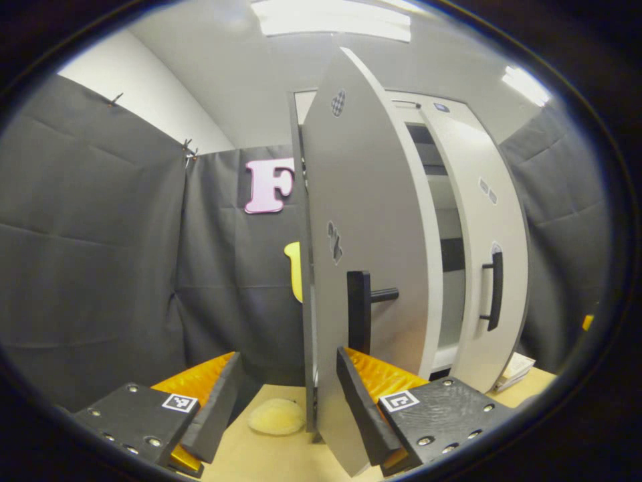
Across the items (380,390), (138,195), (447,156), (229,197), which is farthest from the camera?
(229,197)

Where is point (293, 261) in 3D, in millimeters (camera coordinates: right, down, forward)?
(-111, 94, 857)

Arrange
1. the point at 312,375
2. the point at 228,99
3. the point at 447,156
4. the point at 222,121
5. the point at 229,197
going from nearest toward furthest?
the point at 312,375
the point at 447,156
the point at 229,197
the point at 228,99
the point at 222,121

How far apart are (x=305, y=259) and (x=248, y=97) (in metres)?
2.74

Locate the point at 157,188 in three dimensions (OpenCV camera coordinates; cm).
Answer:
(-74.2, -28.6, 74.9)

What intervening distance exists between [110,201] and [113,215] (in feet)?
0.22

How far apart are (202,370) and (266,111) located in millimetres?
3121

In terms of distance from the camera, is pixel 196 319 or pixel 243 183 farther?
pixel 243 183

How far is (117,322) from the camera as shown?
16.45 inches

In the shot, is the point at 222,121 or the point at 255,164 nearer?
the point at 255,164

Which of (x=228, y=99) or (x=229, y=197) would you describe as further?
(x=228, y=99)

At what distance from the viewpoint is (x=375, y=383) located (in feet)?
0.30

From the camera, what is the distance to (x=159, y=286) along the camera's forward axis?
0.68 metres

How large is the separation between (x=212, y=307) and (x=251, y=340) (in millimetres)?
231

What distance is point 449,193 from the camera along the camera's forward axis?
1.683 feet

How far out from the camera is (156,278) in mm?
673

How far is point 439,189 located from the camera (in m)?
0.48

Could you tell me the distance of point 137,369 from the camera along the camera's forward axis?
40.9 centimetres

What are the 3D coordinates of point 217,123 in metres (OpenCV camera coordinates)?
(-1.410, -1.958, 2.392)

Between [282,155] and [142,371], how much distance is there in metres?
1.35

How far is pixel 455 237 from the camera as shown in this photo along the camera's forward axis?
2.167 ft

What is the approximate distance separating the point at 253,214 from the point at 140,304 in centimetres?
66.3

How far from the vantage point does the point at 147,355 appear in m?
0.49
